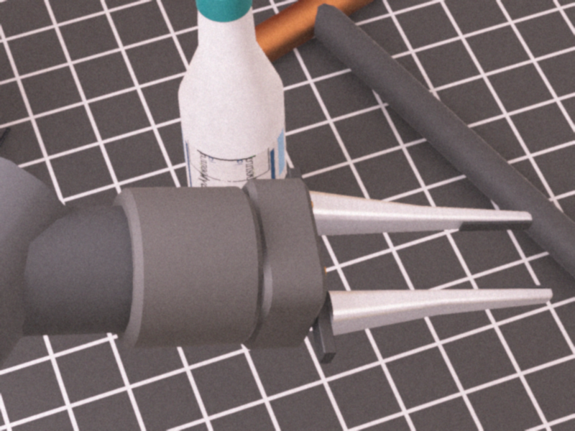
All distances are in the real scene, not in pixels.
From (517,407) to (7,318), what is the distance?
40.0cm

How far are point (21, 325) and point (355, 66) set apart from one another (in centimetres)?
47.7

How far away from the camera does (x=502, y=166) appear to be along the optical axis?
3.585 feet

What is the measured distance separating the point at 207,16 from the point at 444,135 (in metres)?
0.25

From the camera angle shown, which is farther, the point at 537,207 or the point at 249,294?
the point at 537,207

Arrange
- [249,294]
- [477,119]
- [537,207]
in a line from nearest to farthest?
[249,294] → [537,207] → [477,119]

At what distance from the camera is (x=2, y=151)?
114.1 cm

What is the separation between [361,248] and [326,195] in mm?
296

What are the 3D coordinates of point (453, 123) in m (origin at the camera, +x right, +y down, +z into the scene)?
(0.107, -0.059, 1.114)

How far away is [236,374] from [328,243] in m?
0.11

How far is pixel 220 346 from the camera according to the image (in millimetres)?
1049

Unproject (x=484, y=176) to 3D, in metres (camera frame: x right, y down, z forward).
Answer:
(0.125, -0.025, 1.094)

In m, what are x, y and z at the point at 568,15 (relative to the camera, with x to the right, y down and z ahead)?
(0.195, -0.139, 1.201)

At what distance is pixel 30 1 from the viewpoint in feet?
4.00

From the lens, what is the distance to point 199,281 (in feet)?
2.41

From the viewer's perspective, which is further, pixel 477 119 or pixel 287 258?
pixel 477 119

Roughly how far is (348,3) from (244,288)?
18.96 inches

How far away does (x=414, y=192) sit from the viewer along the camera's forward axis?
111.4 centimetres

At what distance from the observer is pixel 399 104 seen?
113.3 centimetres

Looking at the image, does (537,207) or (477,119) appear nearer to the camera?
(537,207)

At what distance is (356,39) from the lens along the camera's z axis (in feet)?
3.80

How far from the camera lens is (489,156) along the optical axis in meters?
1.10

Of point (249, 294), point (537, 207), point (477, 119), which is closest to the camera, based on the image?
point (249, 294)
